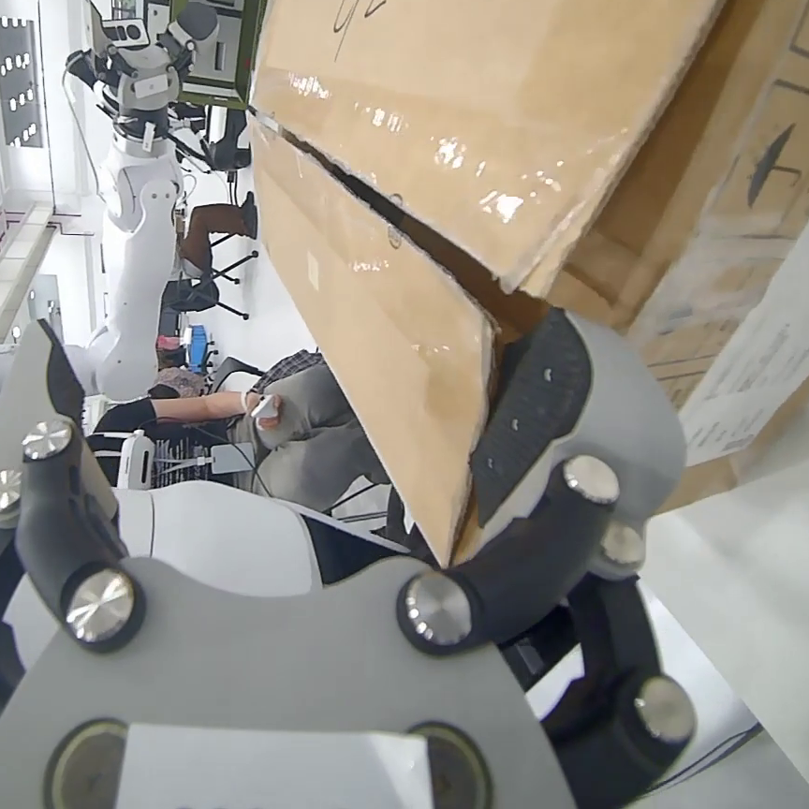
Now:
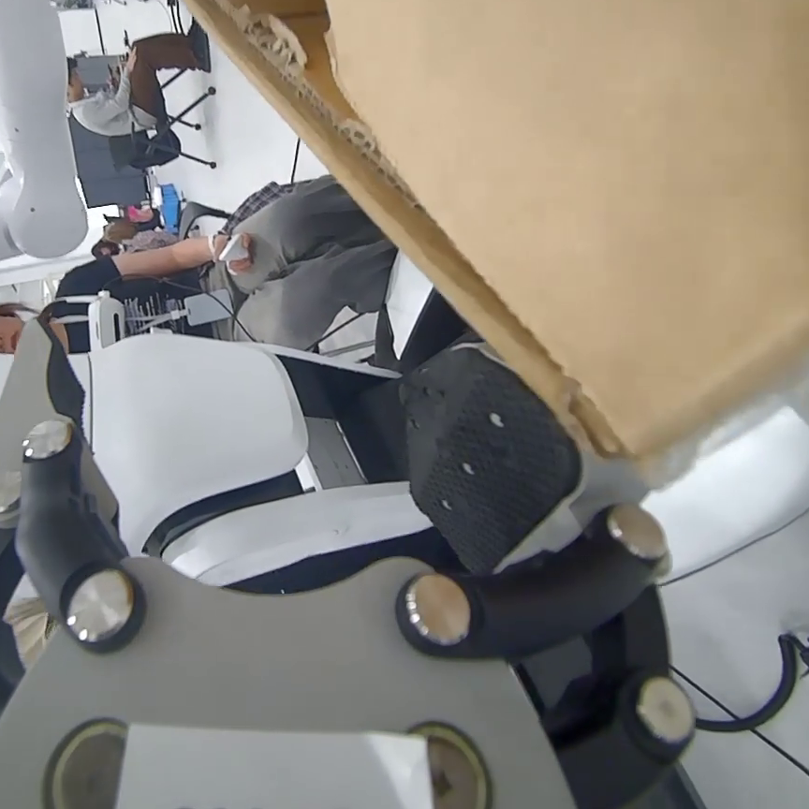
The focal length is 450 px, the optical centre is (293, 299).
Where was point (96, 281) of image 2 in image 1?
[134, 420]
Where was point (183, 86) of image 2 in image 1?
[229, 247]
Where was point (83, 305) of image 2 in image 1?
[119, 441]
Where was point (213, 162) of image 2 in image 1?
[246, 314]
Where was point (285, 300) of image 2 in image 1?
[305, 461]
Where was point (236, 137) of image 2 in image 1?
[271, 297]
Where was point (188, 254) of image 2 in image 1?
[220, 405]
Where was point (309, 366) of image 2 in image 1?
[326, 530]
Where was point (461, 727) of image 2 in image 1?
on the gripper
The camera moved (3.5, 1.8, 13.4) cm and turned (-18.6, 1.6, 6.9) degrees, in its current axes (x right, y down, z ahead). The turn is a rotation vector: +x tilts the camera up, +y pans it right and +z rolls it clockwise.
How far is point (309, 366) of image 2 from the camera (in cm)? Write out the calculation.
In image 1: (326, 530)
Lens distortion: small
With the camera's turn undone = (326, 530) rotated by (18.6, -1.6, -6.9) degrees = (327, 363)
Shift in x = 327 − 309 = 18 px
Pixels from centre = 327 − 293 = 34 px
Depth = (focal length × move right − pixels from centre × move ahead) ÷ shift = (450 × 3.5 − 34 × 13.4) ÷ 18 = (1575 − 455.6) ÷ 18 = 1119.4 ÷ 18 = 62.2 cm
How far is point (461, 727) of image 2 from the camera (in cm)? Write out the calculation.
In image 1: it moves with the camera, so can't triangulate
Estimated depth ≈ 4.6 cm
